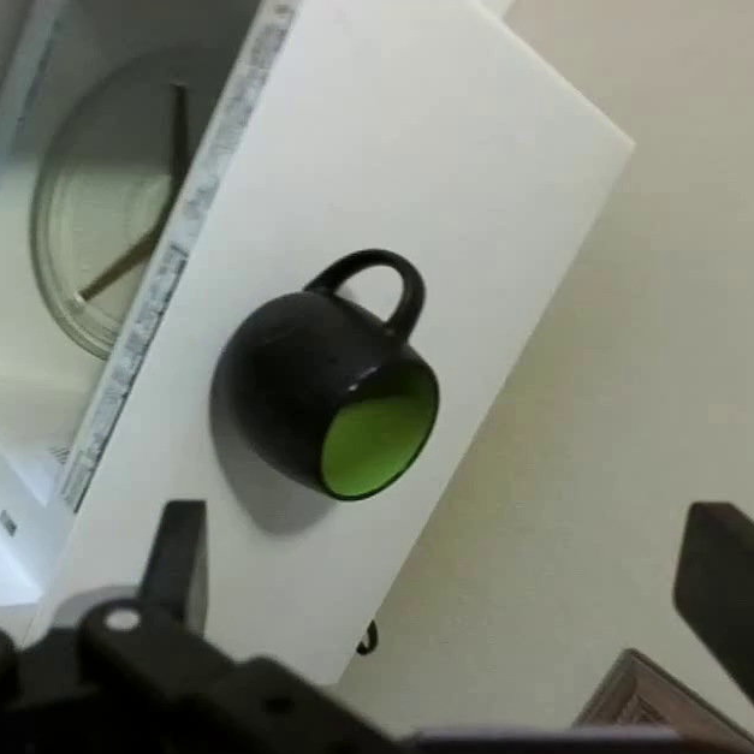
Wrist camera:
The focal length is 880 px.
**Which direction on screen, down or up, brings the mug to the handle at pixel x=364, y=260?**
Up

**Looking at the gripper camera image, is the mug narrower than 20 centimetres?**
Yep

